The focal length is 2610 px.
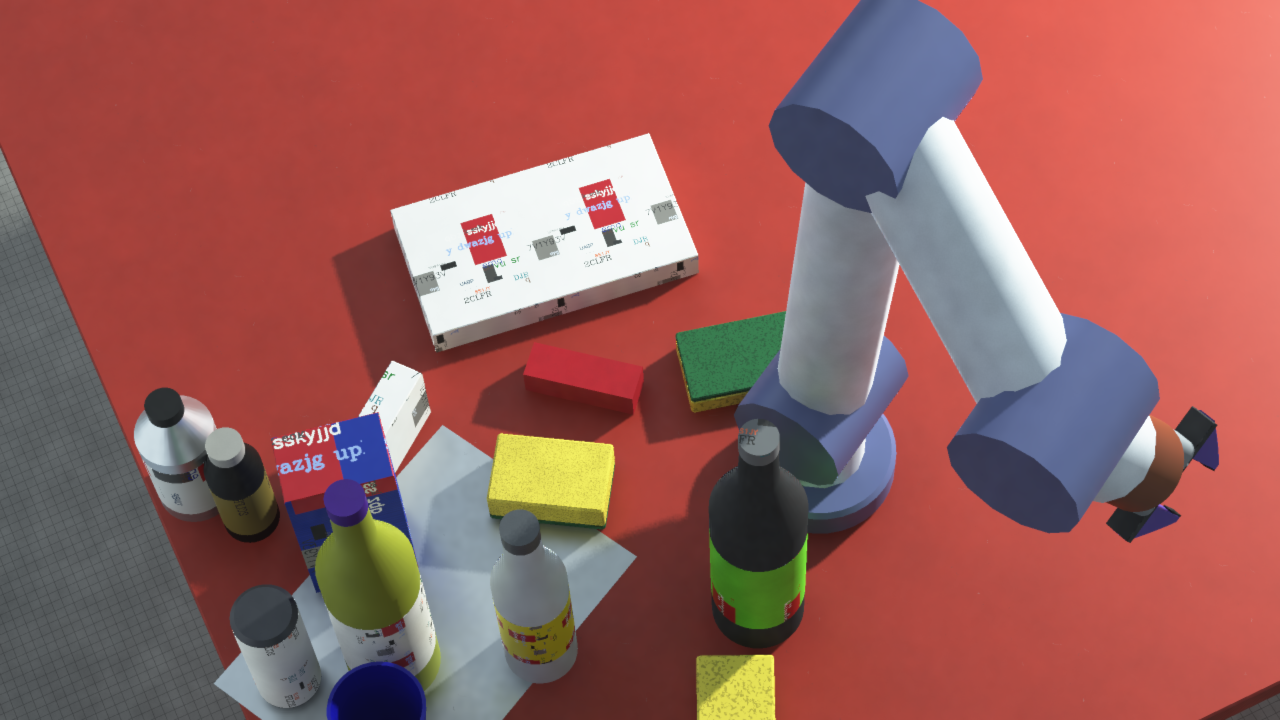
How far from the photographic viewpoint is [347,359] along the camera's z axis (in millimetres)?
2277

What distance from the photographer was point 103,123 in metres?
2.408

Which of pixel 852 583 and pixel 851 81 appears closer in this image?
pixel 851 81

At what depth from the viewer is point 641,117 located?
2.389 meters

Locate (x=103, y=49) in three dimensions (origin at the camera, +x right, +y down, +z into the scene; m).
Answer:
(-0.503, -0.291, 2.450)

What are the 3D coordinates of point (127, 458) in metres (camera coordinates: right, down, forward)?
(-0.625, 0.120, 3.187)

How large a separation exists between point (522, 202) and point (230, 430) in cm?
36.9

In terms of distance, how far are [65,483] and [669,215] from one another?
116.8 cm

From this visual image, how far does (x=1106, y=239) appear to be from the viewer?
2307mm

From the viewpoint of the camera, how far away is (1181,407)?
87.54 inches

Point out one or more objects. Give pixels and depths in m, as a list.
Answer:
- can (275, 645): 2.007 m
- bottle (240, 486): 2.110 m

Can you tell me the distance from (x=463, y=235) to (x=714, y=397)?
0.272m

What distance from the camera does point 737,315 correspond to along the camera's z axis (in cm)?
228.4

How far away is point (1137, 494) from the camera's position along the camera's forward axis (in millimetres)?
1758

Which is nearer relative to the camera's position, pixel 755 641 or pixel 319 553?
pixel 319 553

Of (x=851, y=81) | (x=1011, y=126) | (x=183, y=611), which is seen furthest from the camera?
(x=183, y=611)

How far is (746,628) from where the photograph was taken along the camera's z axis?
2098 millimetres

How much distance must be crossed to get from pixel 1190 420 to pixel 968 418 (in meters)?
0.211
